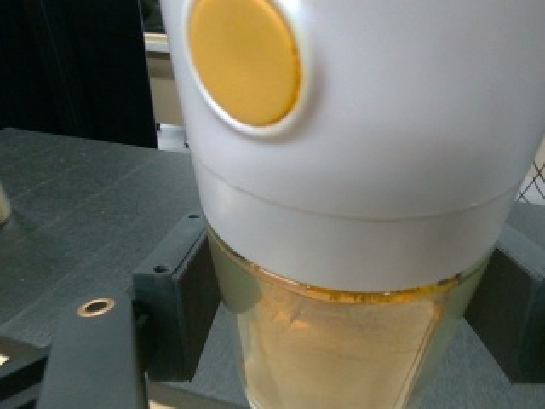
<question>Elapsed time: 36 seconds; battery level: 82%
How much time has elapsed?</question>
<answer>36 seconds</answer>
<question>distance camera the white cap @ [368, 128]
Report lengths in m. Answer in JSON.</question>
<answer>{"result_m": 0.046}</answer>
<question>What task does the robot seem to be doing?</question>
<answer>Gripping or moving a container</answer>
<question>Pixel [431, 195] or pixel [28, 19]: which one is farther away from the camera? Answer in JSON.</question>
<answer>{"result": "pixel [28, 19]"}</answer>
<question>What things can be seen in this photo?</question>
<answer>There is a white and clear container with a yellow-orange button, dark gripper jaws, and a dark grey surface.</answer>
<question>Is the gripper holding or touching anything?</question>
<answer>It appears to be holding a container with a clear lower part and a white upper part.</answer>
